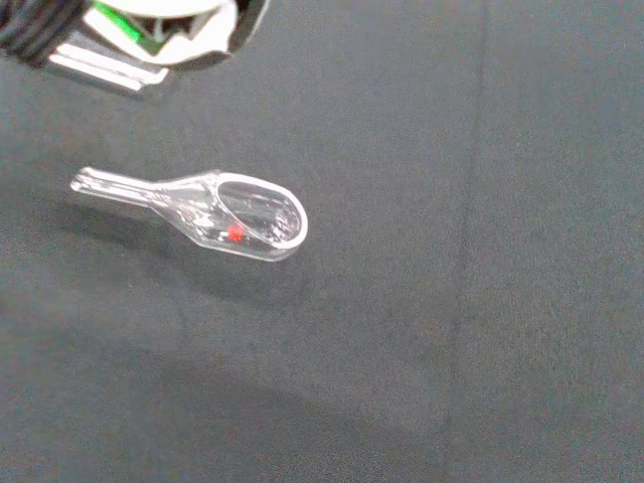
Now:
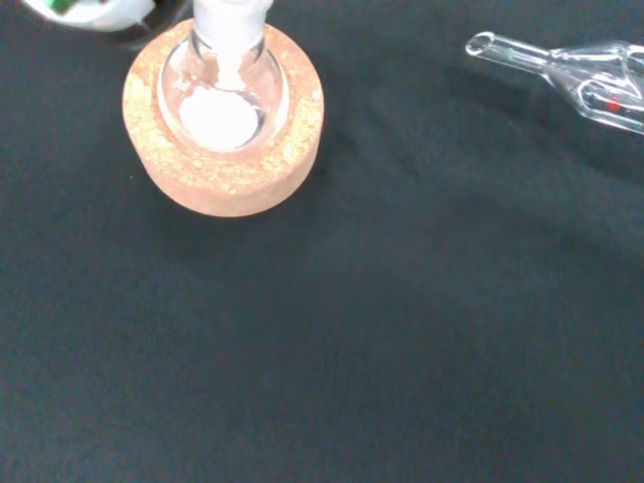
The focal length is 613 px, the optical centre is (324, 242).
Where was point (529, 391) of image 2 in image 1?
out of view
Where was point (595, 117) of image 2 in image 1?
[214, 245]
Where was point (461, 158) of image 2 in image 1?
[60, 292]
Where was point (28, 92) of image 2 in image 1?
out of view
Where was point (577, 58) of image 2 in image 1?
[176, 190]
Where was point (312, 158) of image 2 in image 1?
out of view
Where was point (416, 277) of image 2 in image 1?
out of view
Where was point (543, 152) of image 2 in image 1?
[156, 281]
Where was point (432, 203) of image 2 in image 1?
[16, 342]
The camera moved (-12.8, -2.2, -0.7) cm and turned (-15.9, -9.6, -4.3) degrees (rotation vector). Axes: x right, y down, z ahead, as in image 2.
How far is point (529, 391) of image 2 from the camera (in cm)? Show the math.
Match in image 1: out of view, so can't triangulate
Estimated depth ≈ 25.4 cm
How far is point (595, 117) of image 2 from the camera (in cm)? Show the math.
Match in image 1: (214, 245)
Lens distortion: small
Corrected for the turn = (214, 245) rotated by (15.9, 9.6, 4.3) degrees = (323, 67)
Shift in x = 323 - 595 = -272 px
Pixels from centre = 323 - 324 = -1 px
Depth = (focal length × move right - pixels from centre × move ahead) / shift = (613 × (-12.8) - (-1) × (-0.7)) / (-272) = (-7846.4 - 0.7) / (-272) = -7847.1 / (-272) = 28.8 cm
